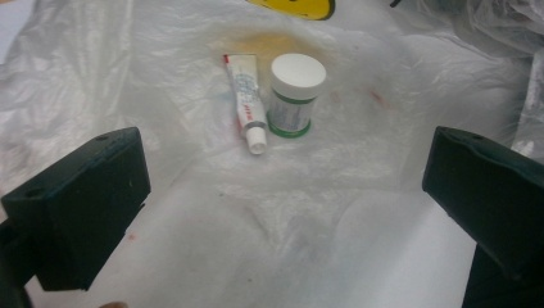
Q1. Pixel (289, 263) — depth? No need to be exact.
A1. 17 centimetres.

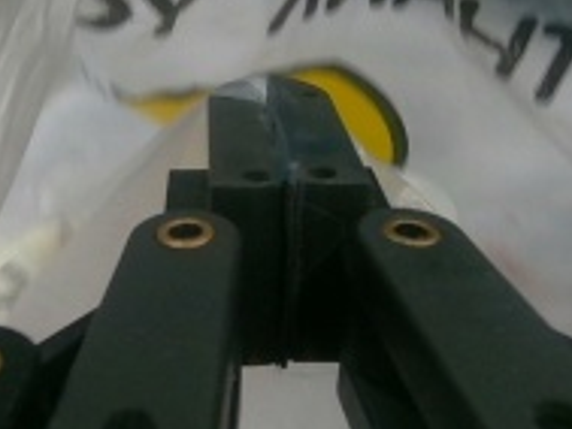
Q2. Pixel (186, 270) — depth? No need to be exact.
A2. 7 centimetres.

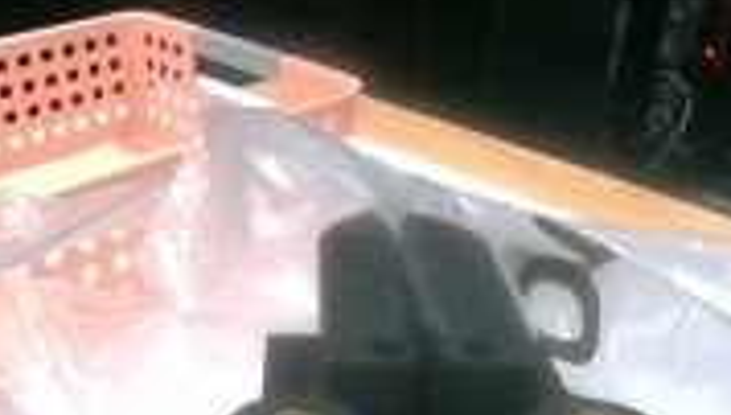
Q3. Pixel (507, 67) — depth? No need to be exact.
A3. 163 centimetres.

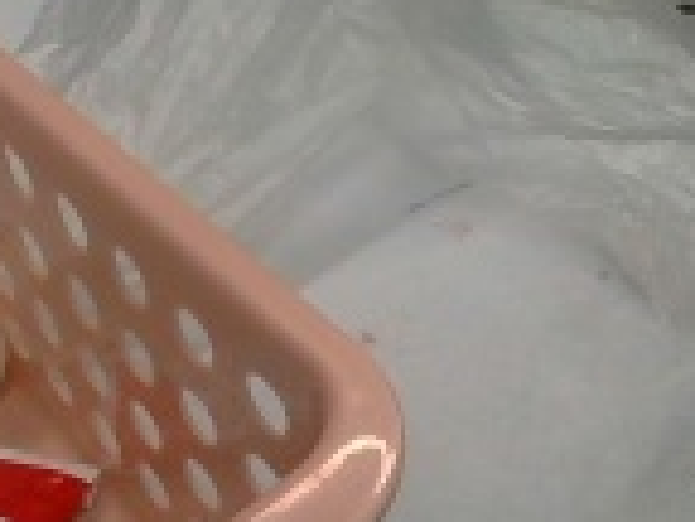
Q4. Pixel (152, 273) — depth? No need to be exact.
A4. 14 centimetres.

